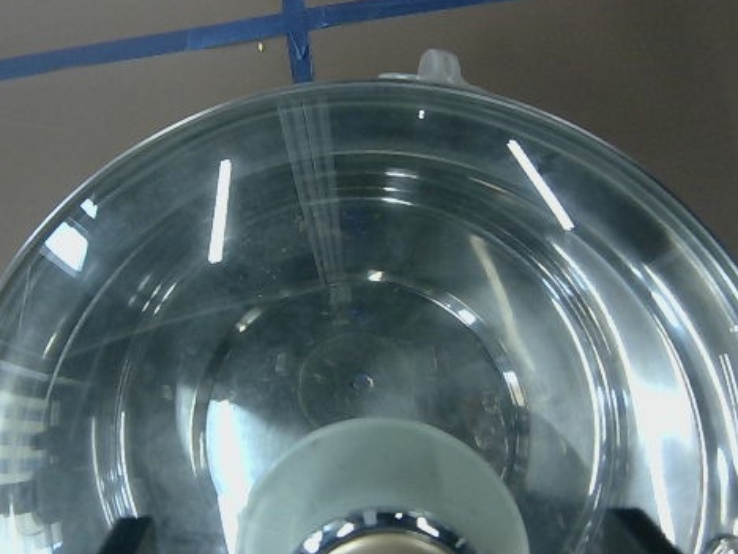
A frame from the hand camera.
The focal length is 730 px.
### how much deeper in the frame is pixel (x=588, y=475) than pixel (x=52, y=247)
~7.8 cm

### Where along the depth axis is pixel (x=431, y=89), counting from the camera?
~19.9 cm

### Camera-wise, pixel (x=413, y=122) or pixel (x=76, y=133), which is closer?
Pixel (x=413, y=122)

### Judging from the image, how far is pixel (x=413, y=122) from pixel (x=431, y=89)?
~1.2 cm

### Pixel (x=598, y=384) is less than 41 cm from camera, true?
Yep

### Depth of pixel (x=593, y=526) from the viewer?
~28.0 cm

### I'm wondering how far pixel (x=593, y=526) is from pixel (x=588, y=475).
~2.0 cm

